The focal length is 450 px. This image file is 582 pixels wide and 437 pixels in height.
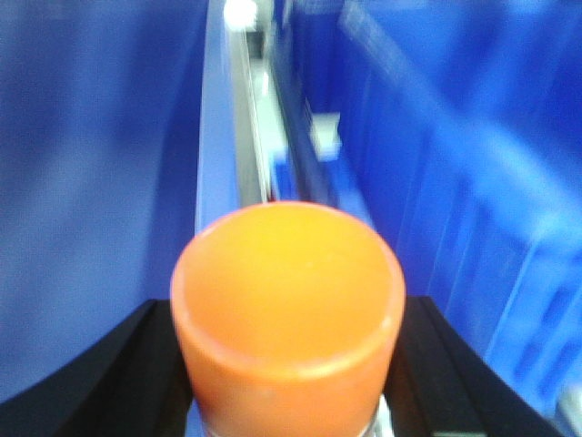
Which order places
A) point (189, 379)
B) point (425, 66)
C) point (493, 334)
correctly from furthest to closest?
1. point (425, 66)
2. point (493, 334)
3. point (189, 379)

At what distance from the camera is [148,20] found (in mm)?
491

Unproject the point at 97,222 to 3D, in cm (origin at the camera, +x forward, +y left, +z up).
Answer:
(44.1, 17.6, -2.4)

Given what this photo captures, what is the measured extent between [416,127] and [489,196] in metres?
0.104

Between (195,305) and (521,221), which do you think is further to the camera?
(521,221)

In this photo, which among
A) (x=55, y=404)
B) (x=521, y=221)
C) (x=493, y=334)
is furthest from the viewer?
(x=493, y=334)

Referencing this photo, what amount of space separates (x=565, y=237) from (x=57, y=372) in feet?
0.732

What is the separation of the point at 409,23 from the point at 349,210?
0.834 ft

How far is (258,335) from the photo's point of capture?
79mm

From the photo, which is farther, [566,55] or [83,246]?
[566,55]

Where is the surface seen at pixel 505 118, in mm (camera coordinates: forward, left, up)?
(640, -319, 111)

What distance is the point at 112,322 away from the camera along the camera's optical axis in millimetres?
355

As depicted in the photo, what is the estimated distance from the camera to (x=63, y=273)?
1.293ft

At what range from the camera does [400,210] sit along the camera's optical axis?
38.8 centimetres

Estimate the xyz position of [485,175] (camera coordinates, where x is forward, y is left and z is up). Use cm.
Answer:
(24.9, -11.3, 1.2)

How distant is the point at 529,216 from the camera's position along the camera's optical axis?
219 mm

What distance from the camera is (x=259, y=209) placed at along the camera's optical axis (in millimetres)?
105

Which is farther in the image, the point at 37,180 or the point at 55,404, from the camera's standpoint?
the point at 37,180

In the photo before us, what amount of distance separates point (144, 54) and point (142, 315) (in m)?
0.464

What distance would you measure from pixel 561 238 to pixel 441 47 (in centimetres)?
41.9

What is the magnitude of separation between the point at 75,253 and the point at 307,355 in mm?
386

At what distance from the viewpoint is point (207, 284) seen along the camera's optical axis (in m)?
0.088

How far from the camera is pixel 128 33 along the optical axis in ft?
1.628
